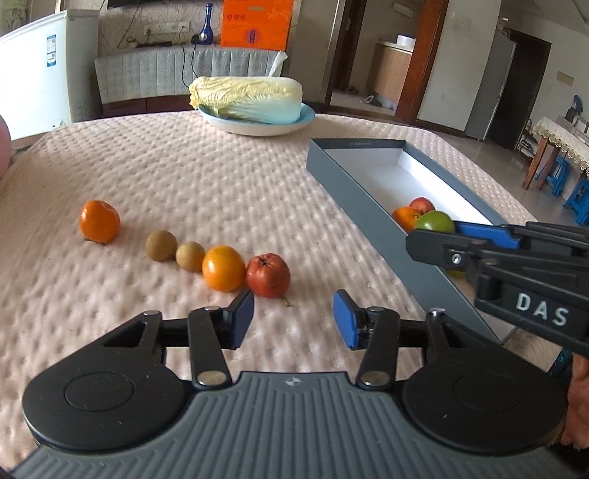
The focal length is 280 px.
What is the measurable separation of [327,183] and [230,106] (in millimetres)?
230

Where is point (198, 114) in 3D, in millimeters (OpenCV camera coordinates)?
(-177, -230, 454)

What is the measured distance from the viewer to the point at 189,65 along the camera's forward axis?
1331 millimetres

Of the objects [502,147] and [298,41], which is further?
[502,147]

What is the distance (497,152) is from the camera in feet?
9.063

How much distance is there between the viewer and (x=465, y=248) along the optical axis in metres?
0.118

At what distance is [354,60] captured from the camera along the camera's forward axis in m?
2.916

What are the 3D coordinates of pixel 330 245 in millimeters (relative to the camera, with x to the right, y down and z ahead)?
(33, 5, 252)

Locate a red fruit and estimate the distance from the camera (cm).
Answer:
(268,275), 18.2 cm

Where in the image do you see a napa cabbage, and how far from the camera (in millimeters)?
(254, 99), 400 millimeters

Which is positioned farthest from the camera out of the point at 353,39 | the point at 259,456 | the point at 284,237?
the point at 353,39

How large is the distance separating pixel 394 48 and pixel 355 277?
3.420 meters

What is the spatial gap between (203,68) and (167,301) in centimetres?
166.1

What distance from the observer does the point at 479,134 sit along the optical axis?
2781 millimetres

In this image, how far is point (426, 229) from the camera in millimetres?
145

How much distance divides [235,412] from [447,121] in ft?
10.798

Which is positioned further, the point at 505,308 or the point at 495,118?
the point at 495,118

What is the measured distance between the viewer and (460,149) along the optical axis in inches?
92.26

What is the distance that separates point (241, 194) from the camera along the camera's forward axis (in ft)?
0.950

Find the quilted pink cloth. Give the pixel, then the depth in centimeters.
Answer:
[206, 177], 30.7 centimeters
